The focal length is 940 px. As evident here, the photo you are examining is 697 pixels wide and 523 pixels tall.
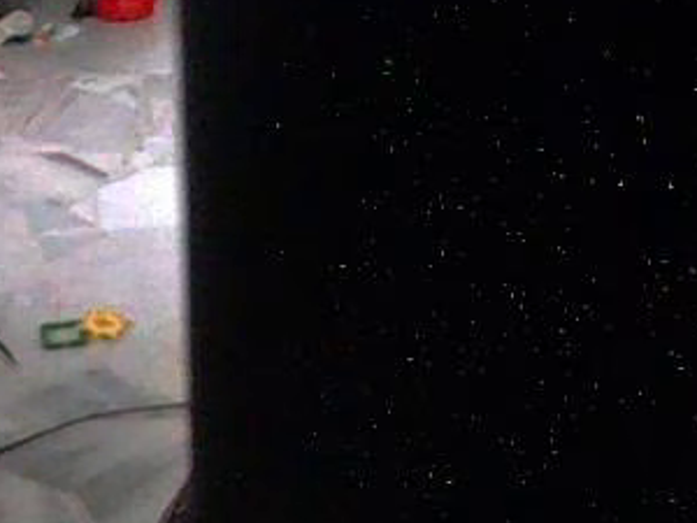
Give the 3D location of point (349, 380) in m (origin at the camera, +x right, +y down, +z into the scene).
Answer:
(0.000, 0.007, 0.059)

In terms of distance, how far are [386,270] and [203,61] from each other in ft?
0.06

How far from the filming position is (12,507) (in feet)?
3.84

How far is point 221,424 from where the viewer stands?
0.200ft

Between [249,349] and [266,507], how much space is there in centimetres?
1.1

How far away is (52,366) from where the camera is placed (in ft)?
4.69

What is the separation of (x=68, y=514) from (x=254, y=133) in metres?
1.21

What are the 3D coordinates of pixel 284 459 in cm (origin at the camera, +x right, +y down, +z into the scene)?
(-0.4, 1.3, 6.1)

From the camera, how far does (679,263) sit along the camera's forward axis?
0.186ft

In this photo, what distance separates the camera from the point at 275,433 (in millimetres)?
60

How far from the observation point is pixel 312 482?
61mm

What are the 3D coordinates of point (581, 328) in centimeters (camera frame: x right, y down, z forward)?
(1.4, 0.4, 5.8)

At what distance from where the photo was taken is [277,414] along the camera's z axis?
6.0 centimetres

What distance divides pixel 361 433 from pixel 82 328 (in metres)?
1.53

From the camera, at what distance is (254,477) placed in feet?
0.20

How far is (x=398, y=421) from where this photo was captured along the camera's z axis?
0.199 ft
